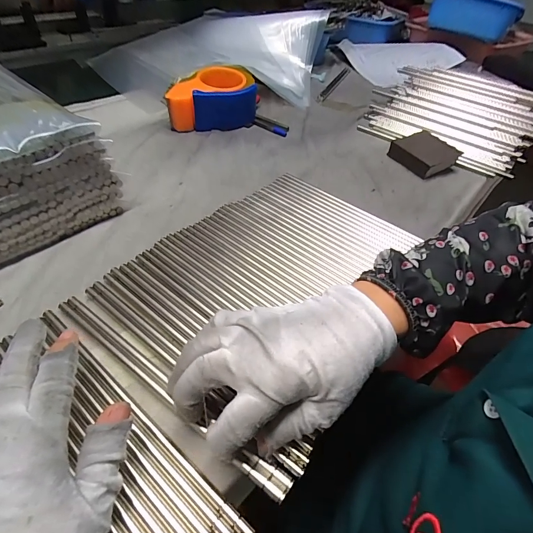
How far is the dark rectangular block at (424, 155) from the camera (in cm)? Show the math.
Edges: (397, 139), (447, 170)
True span: about 9.0 cm
Span in pixels = sqrt((447 - 397)^2 + (170 - 139)^2) = 59 px
Focal length: about 340 px
Distance from the camera = focal length * true span / span in pixels = 340 * 9.0 / 59 = 51.9 cm
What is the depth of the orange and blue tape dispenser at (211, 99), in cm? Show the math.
Edges: (164, 99), (258, 99)
True span: about 15.3 cm
Span in pixels = 258 - 164 = 94 px
Distance from the camera = focal length * true span / span in pixels = 340 * 15.3 / 94 = 55.3 cm
